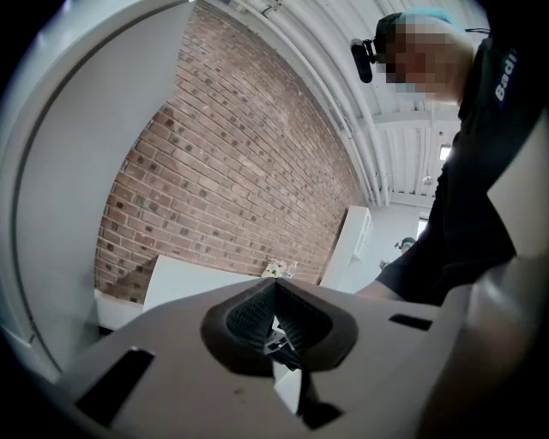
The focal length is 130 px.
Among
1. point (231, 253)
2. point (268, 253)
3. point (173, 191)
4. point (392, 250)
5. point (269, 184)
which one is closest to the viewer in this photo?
point (173, 191)

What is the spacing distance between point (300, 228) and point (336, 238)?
923mm

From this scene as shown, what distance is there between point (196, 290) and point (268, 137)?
1000 millimetres

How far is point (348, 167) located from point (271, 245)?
65.73 inches

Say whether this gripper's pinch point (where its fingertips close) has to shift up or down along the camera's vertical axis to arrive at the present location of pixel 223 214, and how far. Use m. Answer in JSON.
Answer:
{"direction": "up", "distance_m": 0.065}

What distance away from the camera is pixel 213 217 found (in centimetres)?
70.9

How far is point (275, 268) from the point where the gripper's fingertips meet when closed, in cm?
89.8

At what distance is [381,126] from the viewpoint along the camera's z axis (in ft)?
3.718

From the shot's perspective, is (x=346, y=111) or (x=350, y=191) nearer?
(x=346, y=111)

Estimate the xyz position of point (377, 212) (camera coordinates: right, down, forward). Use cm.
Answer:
(240.8, -10.7, 259.9)

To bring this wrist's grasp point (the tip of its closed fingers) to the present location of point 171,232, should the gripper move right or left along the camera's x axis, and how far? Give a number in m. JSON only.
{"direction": "left", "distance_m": 0.554}

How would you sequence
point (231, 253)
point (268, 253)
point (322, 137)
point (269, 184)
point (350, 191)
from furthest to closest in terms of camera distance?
1. point (350, 191)
2. point (322, 137)
3. point (268, 253)
4. point (269, 184)
5. point (231, 253)

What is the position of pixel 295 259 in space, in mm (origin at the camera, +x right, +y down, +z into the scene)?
(208, 431, 1262)

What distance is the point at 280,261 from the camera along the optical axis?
39.51 inches

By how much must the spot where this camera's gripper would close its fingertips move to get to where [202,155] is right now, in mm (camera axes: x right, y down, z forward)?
(-397, -384, 501)

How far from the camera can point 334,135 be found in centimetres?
138.8

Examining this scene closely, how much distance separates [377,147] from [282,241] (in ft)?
5.621

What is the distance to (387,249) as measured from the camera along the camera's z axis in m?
2.208

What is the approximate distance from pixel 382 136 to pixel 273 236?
7.306ft

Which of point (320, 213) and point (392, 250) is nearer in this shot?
point (320, 213)

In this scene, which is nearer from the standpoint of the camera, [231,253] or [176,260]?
[176,260]

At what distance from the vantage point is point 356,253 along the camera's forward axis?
1.586m

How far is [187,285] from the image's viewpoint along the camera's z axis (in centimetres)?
46.5

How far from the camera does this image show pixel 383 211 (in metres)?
2.506

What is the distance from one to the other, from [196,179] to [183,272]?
484mm

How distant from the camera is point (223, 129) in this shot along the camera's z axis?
2.108 ft

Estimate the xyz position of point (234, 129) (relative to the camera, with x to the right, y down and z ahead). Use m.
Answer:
(-0.245, -0.529, 0.684)
